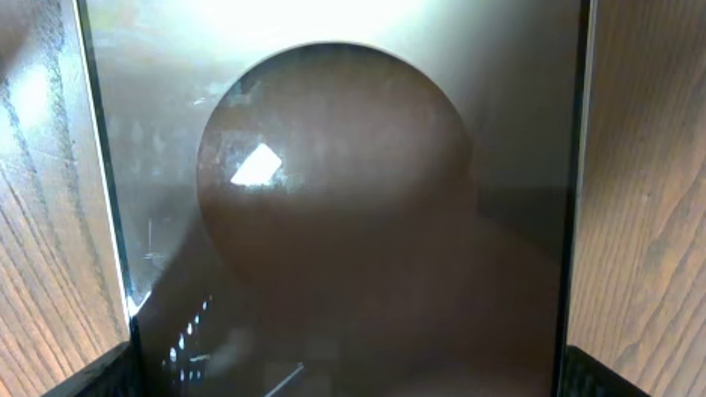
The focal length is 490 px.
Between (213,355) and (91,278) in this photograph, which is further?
(91,278)

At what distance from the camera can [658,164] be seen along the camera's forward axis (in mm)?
217

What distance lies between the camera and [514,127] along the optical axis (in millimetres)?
82

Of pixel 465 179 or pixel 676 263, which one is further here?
pixel 676 263

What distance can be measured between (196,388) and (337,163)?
4.9 cm

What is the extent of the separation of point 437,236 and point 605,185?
6.68 inches

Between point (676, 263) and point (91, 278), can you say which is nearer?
point (91, 278)

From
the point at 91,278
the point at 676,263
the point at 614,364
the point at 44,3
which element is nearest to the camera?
the point at 44,3

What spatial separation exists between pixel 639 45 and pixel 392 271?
16.2cm

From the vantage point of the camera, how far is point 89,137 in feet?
0.61

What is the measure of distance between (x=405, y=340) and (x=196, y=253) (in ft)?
0.13

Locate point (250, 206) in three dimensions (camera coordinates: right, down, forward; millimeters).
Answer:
(-17, 1, 84)

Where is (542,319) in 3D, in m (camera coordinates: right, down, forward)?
(0.034, 0.022, 0.088)

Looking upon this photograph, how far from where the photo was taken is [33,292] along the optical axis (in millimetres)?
221

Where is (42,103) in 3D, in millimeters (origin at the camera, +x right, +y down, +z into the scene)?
(-112, -34, 177)

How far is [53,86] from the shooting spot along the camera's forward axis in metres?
0.17

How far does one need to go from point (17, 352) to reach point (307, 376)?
0.725ft

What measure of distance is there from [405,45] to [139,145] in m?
0.05

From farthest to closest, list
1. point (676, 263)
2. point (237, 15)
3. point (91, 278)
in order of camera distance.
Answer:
point (676, 263), point (91, 278), point (237, 15)

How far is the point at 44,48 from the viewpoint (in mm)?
167

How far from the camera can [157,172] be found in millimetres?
83

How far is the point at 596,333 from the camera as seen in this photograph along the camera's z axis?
27.6 centimetres

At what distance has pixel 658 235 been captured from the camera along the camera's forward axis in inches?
9.48
